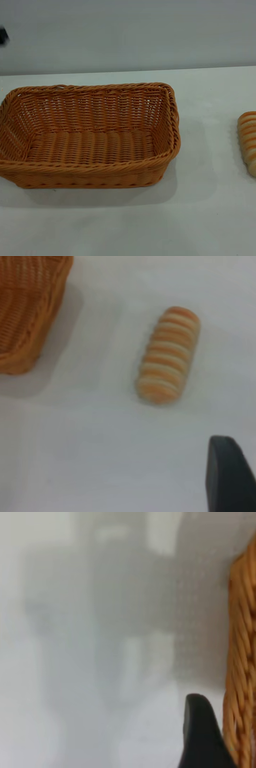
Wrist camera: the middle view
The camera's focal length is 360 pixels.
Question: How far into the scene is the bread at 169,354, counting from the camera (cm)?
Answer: ~46.8 cm.

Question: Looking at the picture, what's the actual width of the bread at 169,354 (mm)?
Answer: ~62 mm.

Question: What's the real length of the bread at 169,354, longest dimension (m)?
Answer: ~0.141 m.

